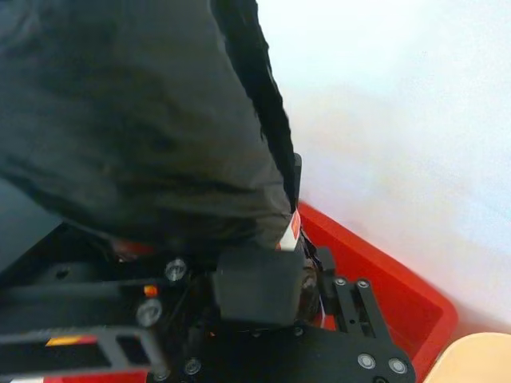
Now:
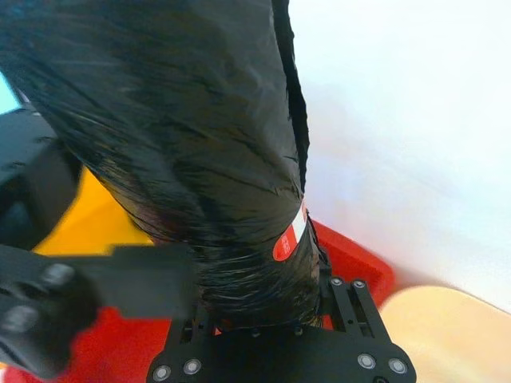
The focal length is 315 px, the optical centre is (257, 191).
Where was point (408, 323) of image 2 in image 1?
[468, 371]
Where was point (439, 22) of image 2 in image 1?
out of view
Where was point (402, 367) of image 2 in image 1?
on the gripper
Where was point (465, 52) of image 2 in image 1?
out of view
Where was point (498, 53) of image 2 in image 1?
out of view
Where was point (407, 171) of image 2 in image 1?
[489, 205]
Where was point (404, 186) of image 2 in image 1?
[482, 221]
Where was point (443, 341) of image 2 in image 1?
out of view
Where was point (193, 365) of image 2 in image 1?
moved
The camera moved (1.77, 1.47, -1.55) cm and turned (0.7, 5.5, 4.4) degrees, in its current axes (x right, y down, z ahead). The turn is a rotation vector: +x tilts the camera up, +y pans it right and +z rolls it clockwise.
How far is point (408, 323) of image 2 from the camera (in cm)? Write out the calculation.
Same point in image 1: (468, 371)
Lens distortion: small
Without the rotation = (468, 371) rotated by (-0.7, -5.5, -4.4) degrees = (440, 351)
Disparity in x = 440 − 408 = 32 px
Pixels from centre = 440 − 257 = 183 px
Depth = (focal length × move right − pixels from centre × move ahead) / disparity = (315 × 1.77 − 183 × (-1.55)) / 32 = (557.55 − (-283.65)) / 32 = 841.2 / 32 = 26.3 cm
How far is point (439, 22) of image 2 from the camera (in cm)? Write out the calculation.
Same point in image 1: out of view, so can't triangulate
Estimated depth ≈ 15.3 cm
